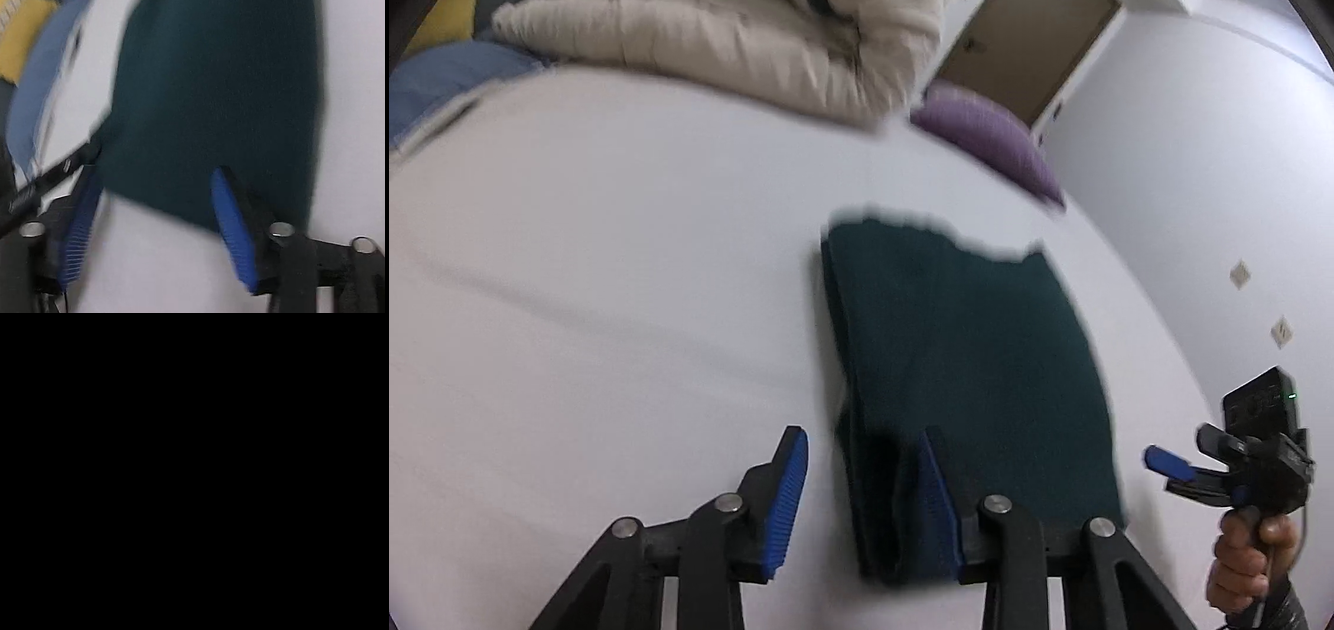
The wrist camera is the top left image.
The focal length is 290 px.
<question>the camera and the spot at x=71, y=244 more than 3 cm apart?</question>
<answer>Yes.</answer>
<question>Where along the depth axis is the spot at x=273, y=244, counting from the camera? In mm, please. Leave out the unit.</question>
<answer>77</answer>
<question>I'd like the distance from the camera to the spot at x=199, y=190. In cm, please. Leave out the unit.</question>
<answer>19.9</answer>
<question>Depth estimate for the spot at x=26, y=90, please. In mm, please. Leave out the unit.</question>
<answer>989</answer>
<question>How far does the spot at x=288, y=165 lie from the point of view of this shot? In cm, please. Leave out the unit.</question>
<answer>15.2</answer>
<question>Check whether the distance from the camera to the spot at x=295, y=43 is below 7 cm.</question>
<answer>No.</answer>
